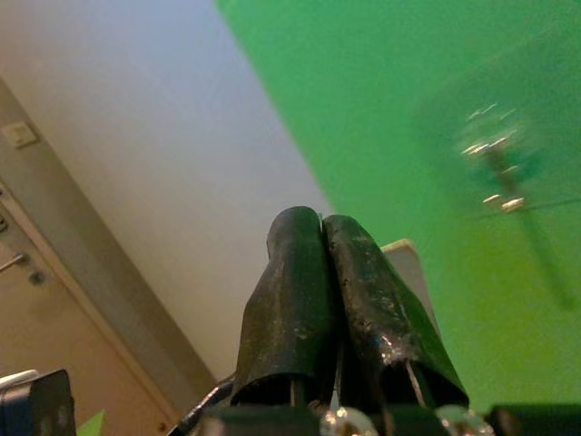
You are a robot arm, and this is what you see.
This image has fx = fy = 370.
Do you think the spot at <134, 205> or the spot at <377, 277> is closer to the camera?
[a] the spot at <377, 277> [b] the spot at <134, 205>
[a]
the camera and the spot at <296, 411> less than 9.6 centimetres apart?
[a] Yes [b] No
[a]
depth from camera for the spot at <345, 224>
[a] 15.5 centimetres [b] 8.2 centimetres
[b]
What's the camera's distance to the spot at <263, 411>?
[a] 5.6 centimetres [b] 9.1 centimetres
[a]
